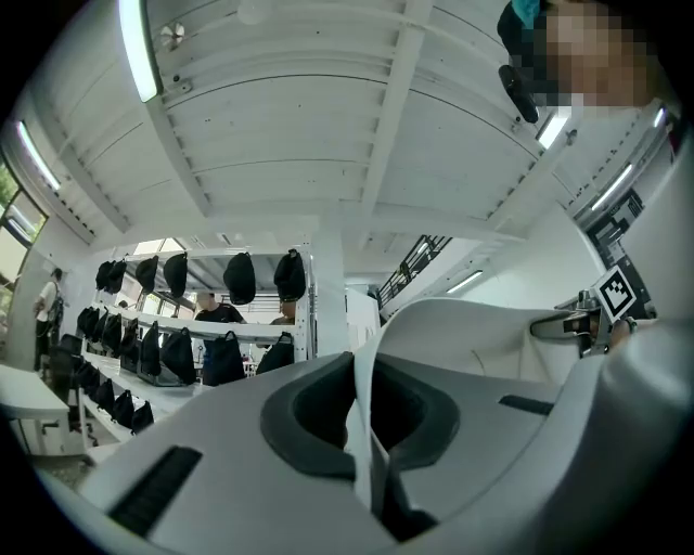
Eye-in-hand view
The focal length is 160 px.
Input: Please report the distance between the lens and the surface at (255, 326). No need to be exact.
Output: 0.63 metres
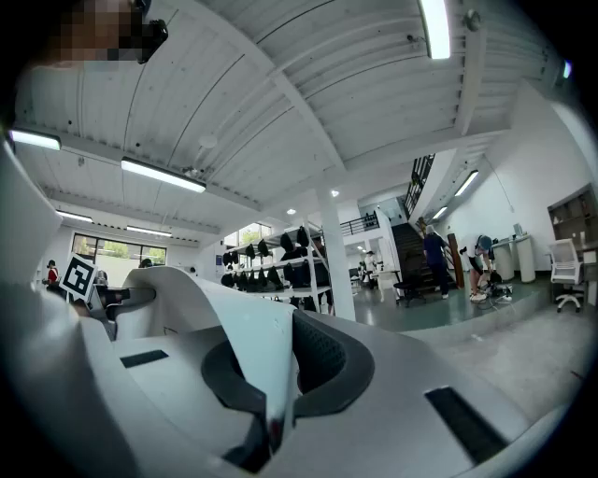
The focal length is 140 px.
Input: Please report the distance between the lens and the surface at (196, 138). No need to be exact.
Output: 1.27 metres
